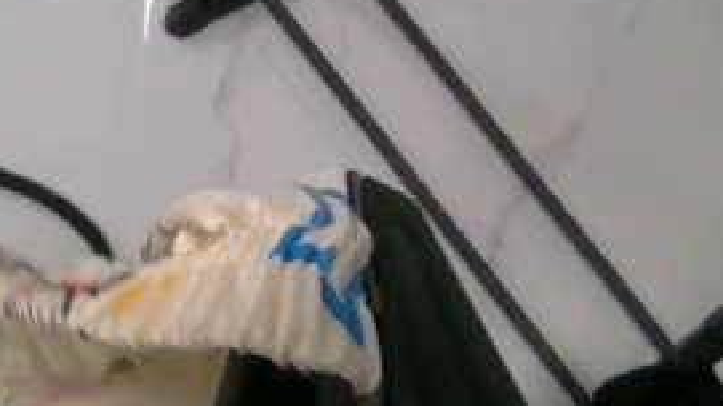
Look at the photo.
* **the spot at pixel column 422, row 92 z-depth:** 1.18 metres
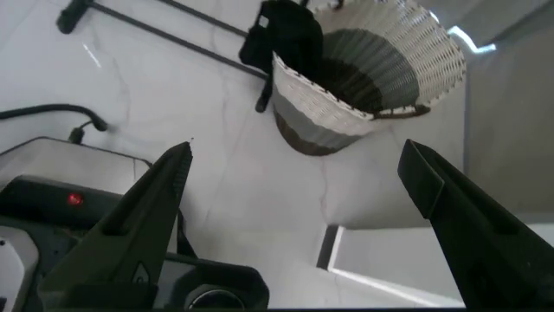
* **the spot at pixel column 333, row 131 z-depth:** 0.75 metres
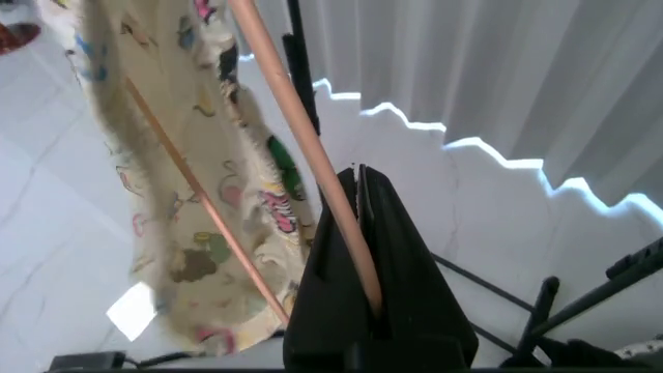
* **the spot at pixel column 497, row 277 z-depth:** 1.08 metres
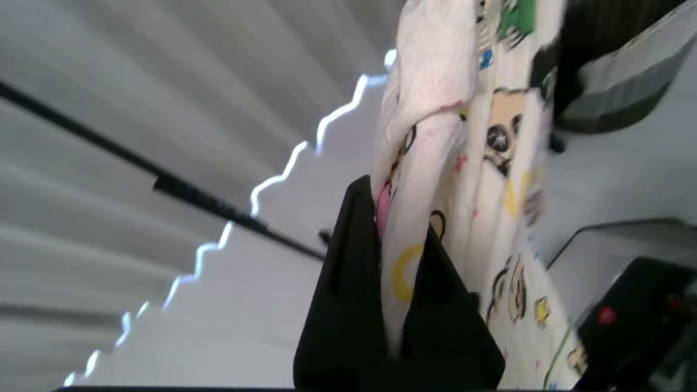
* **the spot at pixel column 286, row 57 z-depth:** 1.25 metres
